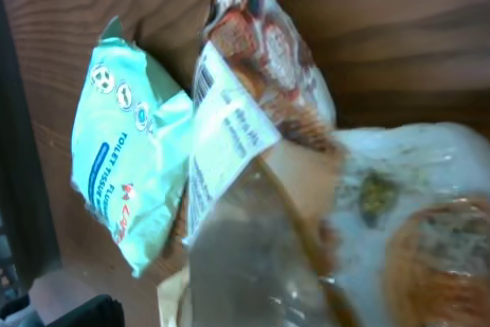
Give me the side offset to the white barcode label at <227, 121>, measured from the fingertips.
Around 1.5 cm left.
In this wrist-cam shot, should you move up or down to point straight at the white barcode label at <227, 121>?
It has to go up to point at the white barcode label at <227, 121>.
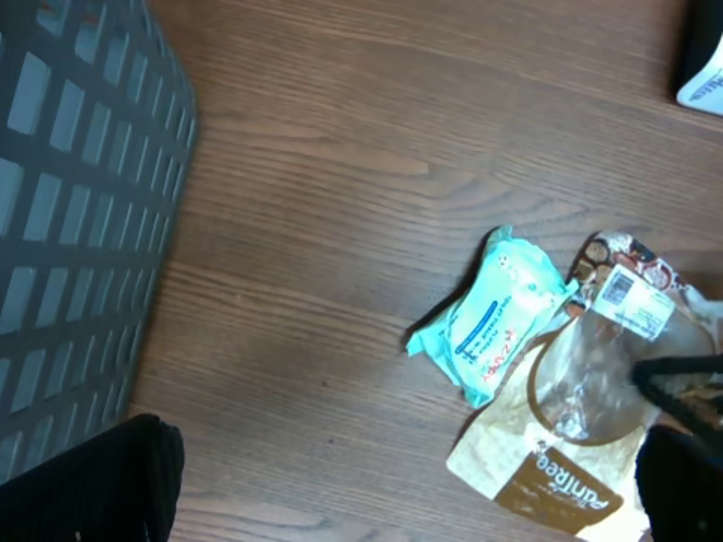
Give me the side offset to the dark basket at <26, 196>, measured from the fingertips.
Around 14.1 cm left.
In this wrist-cam shot, should you move up or down to point straight at the dark basket at <26, 196>?
It has to go up to point at the dark basket at <26, 196>.
